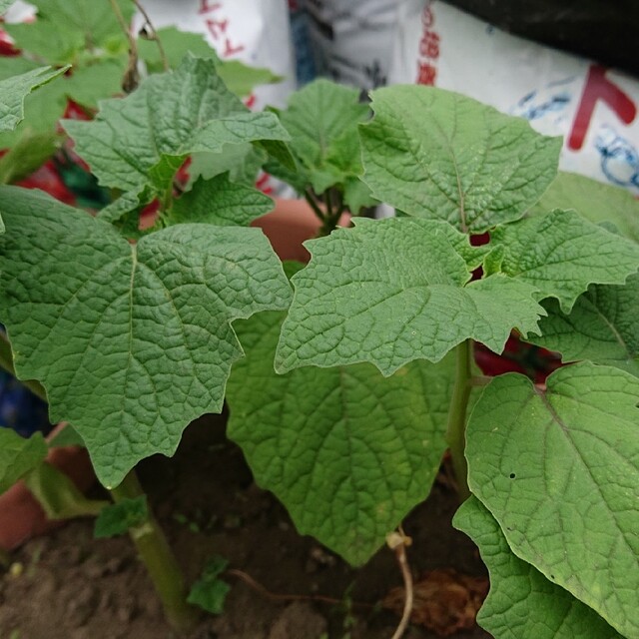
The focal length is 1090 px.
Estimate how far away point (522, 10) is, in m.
0.54
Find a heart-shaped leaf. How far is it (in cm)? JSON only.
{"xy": [453, 158], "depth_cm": 42.7}
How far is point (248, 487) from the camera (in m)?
0.54
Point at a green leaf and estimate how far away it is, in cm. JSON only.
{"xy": [395, 300], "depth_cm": 35.7}
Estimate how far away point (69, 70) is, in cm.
53.3
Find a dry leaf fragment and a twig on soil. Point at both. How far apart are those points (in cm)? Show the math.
Dry leaf fragment: at (442, 600), depth ≈ 47.2 cm
Twig on soil: at (287, 598), depth ≈ 49.2 cm
Offset across the image ≈ 6.8 cm
Depth offset = 49.2 - 47.2 = 2.0 cm
Straight-line distance = √(offset across the image² + depth offset²) = √(6.8² + 2.0²) = 7.1 cm
